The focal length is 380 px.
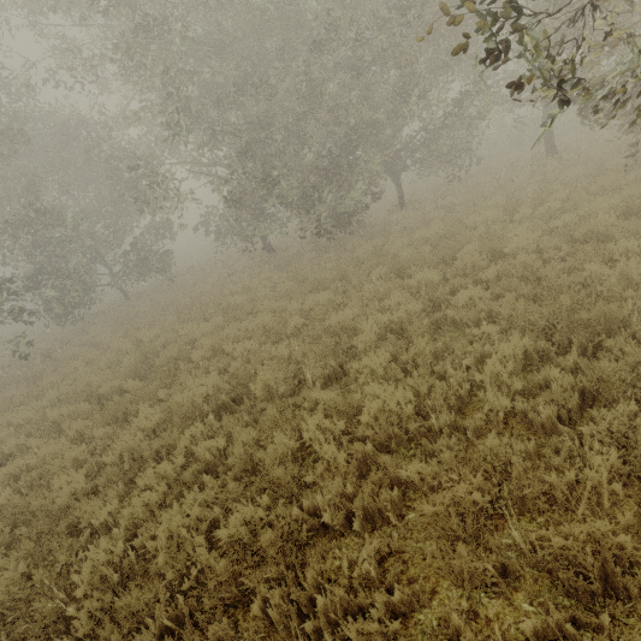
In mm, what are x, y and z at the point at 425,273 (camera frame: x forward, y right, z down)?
(8559, 2318, -1061)

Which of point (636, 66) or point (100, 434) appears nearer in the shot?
point (636, 66)

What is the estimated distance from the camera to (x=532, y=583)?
2907mm

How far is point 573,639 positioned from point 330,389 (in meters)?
4.11

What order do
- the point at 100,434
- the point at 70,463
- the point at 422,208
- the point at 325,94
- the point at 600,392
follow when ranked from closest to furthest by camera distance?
1. the point at 600,392
2. the point at 70,463
3. the point at 100,434
4. the point at 325,94
5. the point at 422,208

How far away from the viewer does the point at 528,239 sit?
26.3 ft

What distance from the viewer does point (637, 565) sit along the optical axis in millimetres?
2876

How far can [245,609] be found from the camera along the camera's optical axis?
366 centimetres

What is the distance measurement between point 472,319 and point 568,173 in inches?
359

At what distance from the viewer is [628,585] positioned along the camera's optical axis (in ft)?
8.55

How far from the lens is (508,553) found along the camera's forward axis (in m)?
3.29

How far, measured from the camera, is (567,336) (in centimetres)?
520

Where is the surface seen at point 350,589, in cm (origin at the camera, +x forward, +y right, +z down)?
(348, 26, 234)

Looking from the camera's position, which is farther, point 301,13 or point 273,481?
point 301,13

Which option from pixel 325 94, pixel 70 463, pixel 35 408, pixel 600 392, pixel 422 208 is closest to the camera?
pixel 600 392

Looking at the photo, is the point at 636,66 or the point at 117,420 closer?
the point at 636,66

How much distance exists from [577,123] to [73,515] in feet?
90.0

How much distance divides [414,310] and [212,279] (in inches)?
539

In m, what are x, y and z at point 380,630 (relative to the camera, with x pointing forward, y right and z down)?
(2.77, 0.41, 2.13)

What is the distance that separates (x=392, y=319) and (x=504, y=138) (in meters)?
22.0

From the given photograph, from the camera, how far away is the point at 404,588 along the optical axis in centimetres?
309

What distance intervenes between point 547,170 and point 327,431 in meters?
13.7

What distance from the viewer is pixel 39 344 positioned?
65.7 ft
